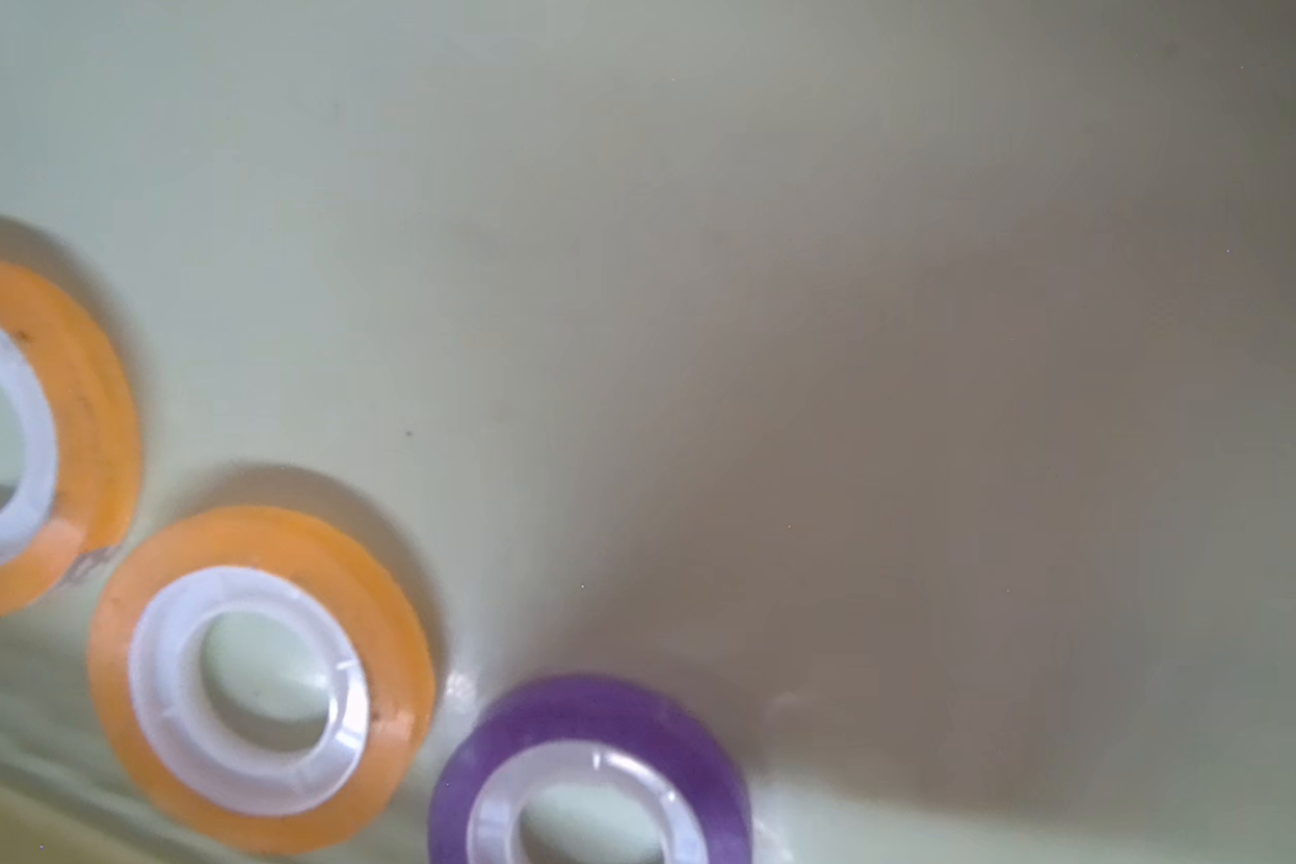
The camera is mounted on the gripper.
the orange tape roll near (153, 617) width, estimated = 57 mm
